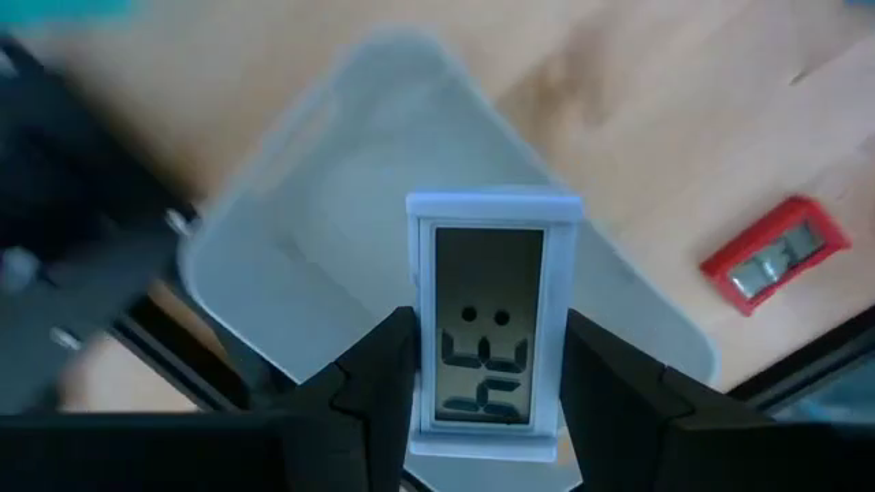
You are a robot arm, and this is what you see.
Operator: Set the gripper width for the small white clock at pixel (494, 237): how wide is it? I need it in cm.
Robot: 3.1
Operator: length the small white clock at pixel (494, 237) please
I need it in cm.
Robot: 6.1
